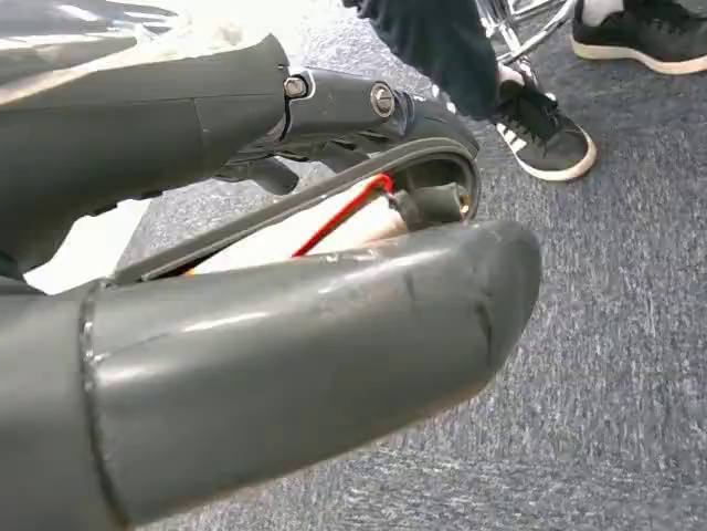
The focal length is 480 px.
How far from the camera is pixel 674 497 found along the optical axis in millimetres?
513

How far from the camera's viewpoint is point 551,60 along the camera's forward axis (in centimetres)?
97.5

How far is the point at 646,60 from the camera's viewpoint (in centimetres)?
83.2

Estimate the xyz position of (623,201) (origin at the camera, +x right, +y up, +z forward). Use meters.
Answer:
(0.420, 0.099, 0.752)

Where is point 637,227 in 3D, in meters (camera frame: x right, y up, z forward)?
(0.422, 0.057, 0.719)

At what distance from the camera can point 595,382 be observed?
62.8 cm

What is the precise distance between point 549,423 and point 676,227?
1.107ft

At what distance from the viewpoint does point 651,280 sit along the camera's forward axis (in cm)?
66.7

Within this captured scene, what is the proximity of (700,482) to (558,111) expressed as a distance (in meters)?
0.583

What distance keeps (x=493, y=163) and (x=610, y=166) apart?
0.684ft

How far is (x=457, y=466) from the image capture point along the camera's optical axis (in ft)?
2.158

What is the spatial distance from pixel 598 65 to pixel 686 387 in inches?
24.68

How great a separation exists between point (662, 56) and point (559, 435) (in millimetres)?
651

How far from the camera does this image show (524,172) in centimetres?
88.1

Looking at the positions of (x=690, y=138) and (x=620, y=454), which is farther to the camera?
(x=690, y=138)

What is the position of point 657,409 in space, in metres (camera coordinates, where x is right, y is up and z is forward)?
(0.361, -0.172, 0.572)

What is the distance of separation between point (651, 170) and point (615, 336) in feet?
0.948

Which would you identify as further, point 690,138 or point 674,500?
point 690,138

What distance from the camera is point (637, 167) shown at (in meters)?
0.770

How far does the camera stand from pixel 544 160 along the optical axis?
0.822 m
